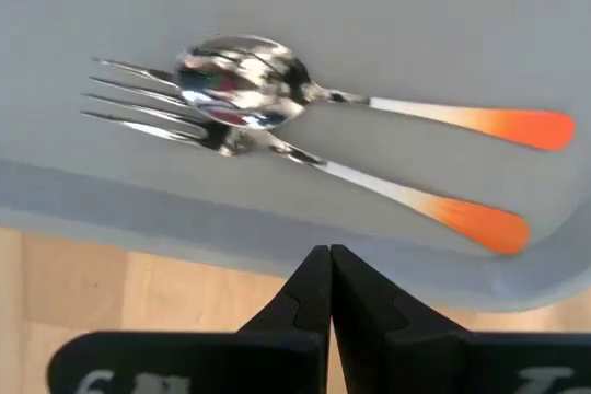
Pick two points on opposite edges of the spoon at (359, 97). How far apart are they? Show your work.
Actual size: about 18.1 cm
Endpoints: (176, 71), (574, 128)
Size in the image = sqrt((574 - 176)^2 + (128 - 71)^2) = 402 px
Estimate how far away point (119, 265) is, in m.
0.17
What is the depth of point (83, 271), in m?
0.17
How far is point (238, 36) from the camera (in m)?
0.14
